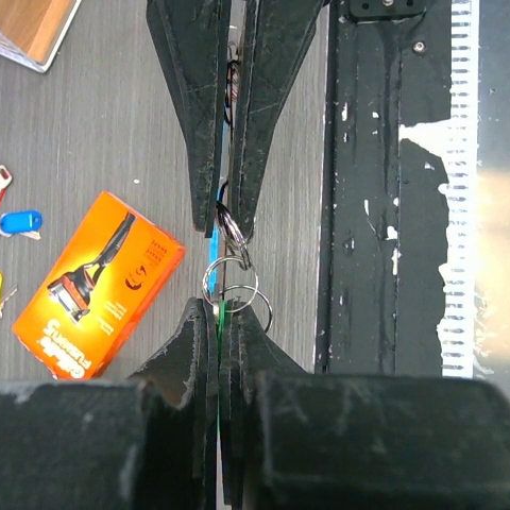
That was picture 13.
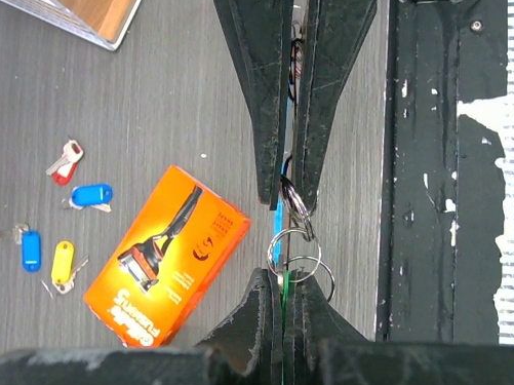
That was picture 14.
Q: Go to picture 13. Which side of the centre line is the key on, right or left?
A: left
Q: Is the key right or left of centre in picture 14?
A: left
